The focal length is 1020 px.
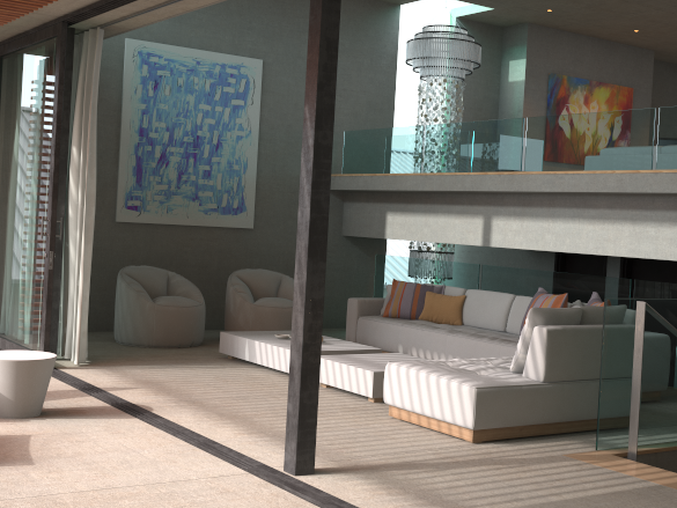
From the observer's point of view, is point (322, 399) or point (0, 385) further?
point (322, 399)

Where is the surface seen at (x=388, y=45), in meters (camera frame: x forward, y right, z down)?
(13.44, 0.66, -2.75)

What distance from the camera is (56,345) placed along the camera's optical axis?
364 inches

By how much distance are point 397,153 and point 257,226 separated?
6.37 ft

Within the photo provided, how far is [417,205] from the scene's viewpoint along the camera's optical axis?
11889mm

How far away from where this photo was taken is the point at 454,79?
13.6 m

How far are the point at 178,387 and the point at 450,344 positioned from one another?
8.56ft

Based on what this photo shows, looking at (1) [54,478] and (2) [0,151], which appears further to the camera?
(2) [0,151]

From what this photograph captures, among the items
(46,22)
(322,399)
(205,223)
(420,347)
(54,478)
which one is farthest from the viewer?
(205,223)

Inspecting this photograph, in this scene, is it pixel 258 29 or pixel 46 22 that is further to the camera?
pixel 258 29

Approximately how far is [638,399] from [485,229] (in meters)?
4.66

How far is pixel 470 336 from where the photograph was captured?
30.3 feet

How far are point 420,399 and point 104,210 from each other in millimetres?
5764

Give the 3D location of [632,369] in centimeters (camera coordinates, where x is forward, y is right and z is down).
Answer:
(664, 193, 76)

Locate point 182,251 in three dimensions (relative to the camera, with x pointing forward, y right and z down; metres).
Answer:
(12.04, -1.81, -0.03)

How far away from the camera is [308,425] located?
553 centimetres

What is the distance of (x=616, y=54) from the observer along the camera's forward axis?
15068 mm

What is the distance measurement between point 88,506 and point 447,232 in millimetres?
7118

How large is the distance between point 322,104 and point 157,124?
6.62m

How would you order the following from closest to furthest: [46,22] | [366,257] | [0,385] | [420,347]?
[0,385] < [46,22] < [420,347] < [366,257]

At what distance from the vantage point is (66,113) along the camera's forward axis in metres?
9.16

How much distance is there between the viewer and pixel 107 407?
7263mm

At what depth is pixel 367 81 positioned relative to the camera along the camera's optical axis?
1330cm
